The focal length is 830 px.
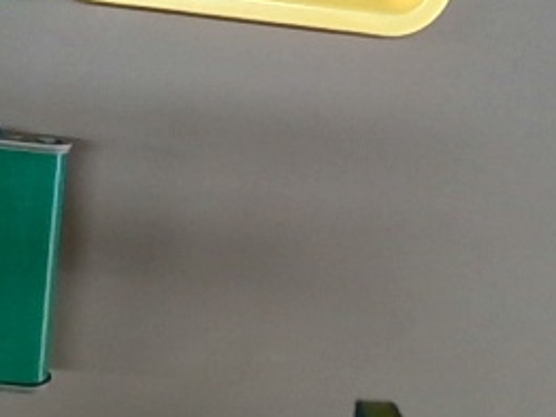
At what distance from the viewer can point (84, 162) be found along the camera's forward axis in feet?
1.799

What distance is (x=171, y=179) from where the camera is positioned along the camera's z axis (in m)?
0.560

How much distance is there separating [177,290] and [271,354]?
8.3 centimetres

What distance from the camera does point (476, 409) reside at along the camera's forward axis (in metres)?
0.640

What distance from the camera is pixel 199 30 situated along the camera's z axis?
0.534m

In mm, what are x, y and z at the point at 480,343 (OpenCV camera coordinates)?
(143, 95, 626)

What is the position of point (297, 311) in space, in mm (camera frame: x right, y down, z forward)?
(12, 72, 600)

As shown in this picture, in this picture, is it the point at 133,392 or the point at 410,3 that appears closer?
the point at 410,3

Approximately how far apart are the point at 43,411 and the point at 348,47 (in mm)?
336

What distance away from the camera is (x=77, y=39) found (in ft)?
1.722

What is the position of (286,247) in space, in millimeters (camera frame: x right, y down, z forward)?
(5, 26, 585)

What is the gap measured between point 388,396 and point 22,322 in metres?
0.274

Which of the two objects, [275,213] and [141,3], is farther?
[275,213]

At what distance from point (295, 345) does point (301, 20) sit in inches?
9.18

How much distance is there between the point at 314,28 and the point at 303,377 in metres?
0.250

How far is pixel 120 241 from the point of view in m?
0.567

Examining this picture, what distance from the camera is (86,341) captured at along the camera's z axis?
0.585 metres

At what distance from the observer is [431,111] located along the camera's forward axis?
572 mm

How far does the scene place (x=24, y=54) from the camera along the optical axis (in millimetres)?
523

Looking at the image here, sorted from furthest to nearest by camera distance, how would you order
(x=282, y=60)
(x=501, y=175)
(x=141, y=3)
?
(x=501, y=175) → (x=282, y=60) → (x=141, y=3)

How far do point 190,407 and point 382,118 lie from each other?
24.8 cm

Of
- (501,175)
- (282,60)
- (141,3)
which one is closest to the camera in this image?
(141,3)

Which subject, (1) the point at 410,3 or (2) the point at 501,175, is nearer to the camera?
(1) the point at 410,3
